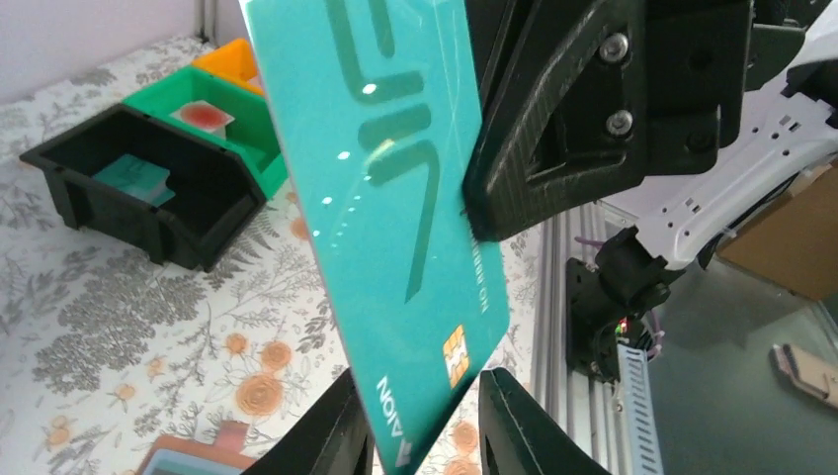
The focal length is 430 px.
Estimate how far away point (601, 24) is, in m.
0.100
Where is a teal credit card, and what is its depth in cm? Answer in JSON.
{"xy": [365, 61], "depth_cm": 6.0}
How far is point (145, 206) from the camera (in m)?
0.381
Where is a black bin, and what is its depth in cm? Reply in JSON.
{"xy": [184, 232], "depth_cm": 39.6}
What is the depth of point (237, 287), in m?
0.449
